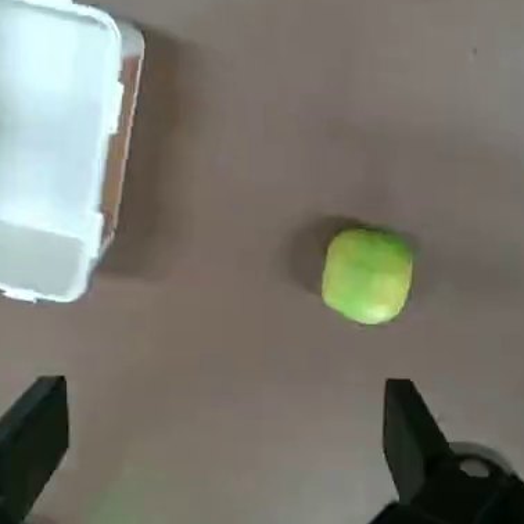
The real-world width of the green apple is close to three inches.
